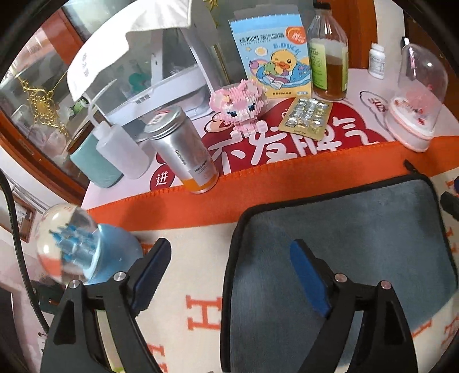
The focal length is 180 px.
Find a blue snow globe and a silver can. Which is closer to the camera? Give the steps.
Blue snow globe: at (80, 247), depth ≈ 14.0 cm
Silver can: at (184, 152), depth ≈ 18.6 cm
Comparison: 14.0 < 18.6
Closer: blue snow globe
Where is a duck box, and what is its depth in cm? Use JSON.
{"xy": [272, 60], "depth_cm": 23.6}
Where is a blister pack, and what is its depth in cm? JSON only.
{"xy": [307, 115], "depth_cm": 25.2}
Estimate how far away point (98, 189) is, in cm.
36.0
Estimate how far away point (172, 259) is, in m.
0.207
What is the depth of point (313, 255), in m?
0.087
